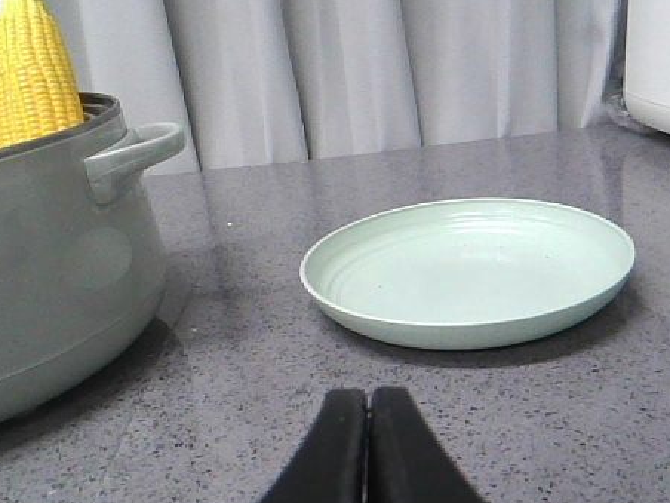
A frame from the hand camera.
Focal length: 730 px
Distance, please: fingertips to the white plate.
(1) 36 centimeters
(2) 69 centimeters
1
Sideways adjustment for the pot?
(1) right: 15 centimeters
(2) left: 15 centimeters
2
